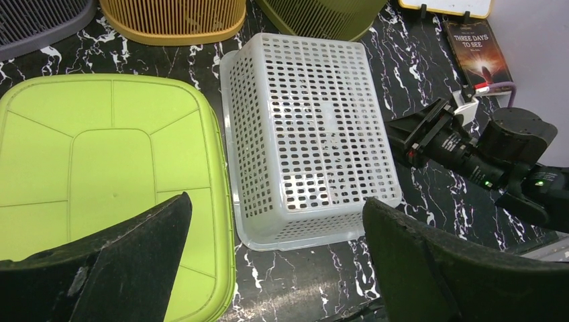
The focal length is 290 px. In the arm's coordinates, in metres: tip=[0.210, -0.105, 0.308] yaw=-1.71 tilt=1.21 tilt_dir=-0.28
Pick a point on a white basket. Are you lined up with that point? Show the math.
White basket: at (308, 152)
Going straight down, the gripper lands at: (217, 233)
Error right in the picture ≈ 0.112 m
Error up in the picture ≈ 0.109 m
Picture right, in the arm's axes = (cos(yaw), sin(yaw)) = (cos(-1.71), sin(-1.71)) = (-0.139, -0.990)
Picture up, in the arm's axes = (-sin(yaw), cos(yaw)) = (0.990, -0.139)
Move = error right × picture right + error up × picture up = 0.112 × (-0.139, -0.990) + 0.109 × (0.990, -0.139) = (0.092, -0.126) m
Target = tip + move = (0.210, -0.105) + (0.092, -0.126) = (0.302, -0.231) m
Length of the move = √(0.092² + (-0.126)²) = 0.156 m
Lined up (within 0.02 m)? 0.156 ≥ 0.02, so no
